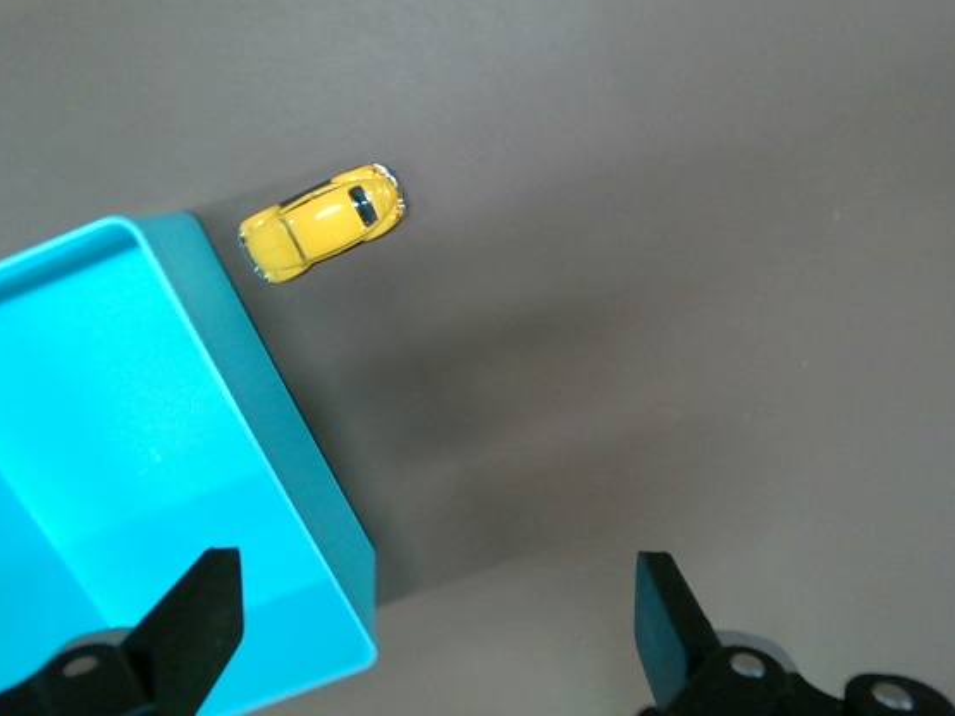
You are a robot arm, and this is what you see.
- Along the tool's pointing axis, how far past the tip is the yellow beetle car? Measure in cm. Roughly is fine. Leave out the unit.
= 26
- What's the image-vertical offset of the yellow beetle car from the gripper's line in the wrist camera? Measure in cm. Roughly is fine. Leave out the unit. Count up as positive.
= +10
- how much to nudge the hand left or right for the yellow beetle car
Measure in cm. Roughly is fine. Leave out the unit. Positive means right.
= -7
